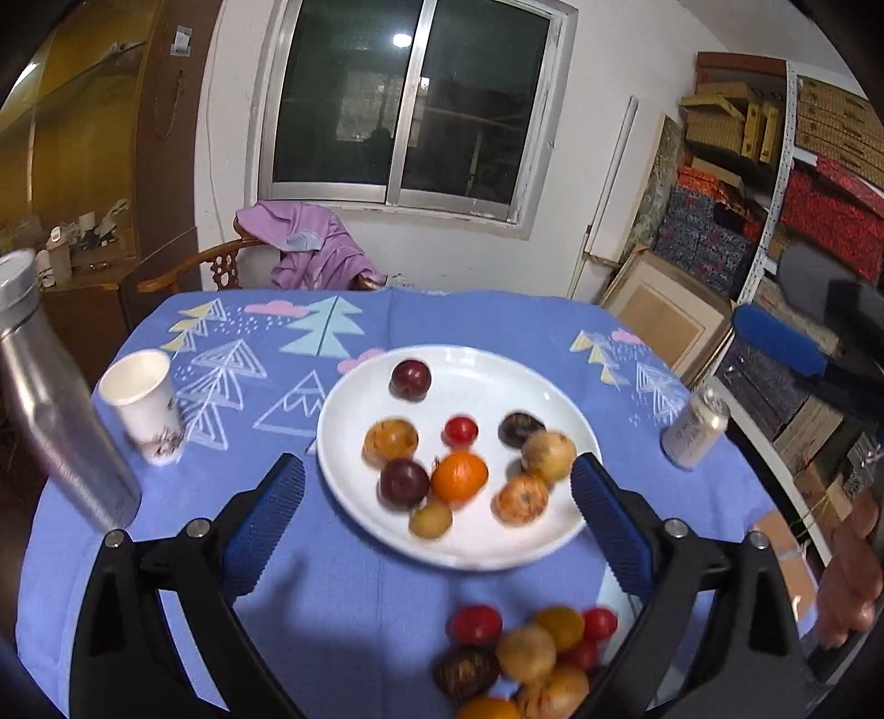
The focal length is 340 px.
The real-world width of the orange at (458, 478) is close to four centimetres.
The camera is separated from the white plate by thirty-eight centimetres.
